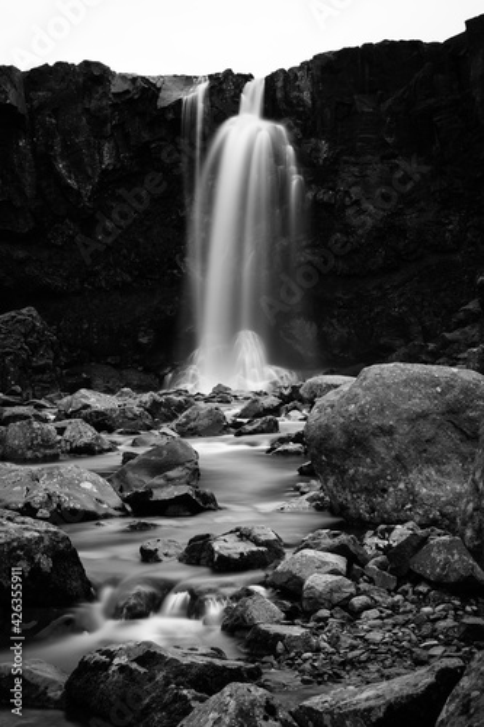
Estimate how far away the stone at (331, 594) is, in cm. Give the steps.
Endpoints: (301, 593), (356, 593)
True size ≈ 39.8 cm
Apparent size = 356 - 301 = 55 px
Focal length ≈ 710 px
Depth = focal length × true size / apparent size = 710 × 39.8 / 55 = 513.8 cm
